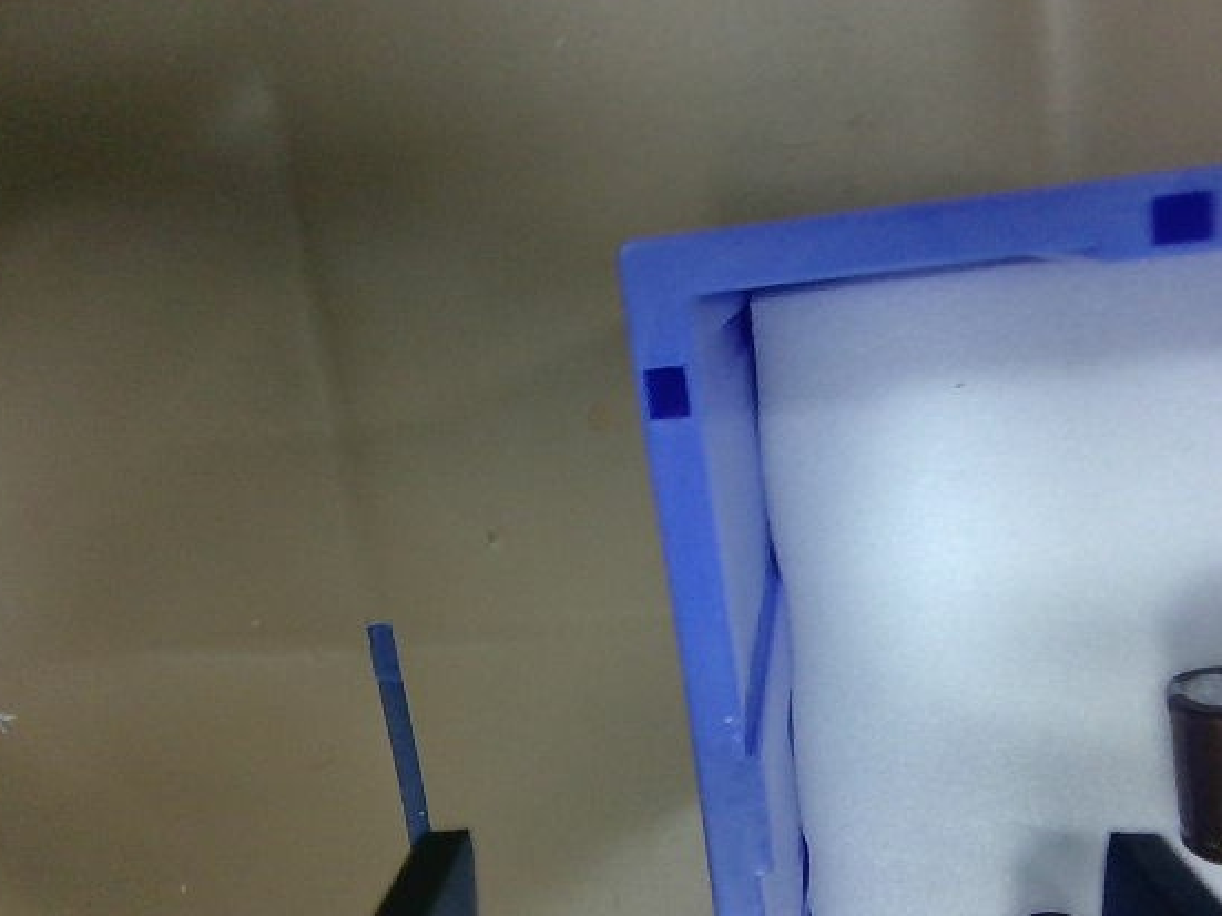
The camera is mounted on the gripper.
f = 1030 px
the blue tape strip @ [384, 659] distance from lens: 372 mm.
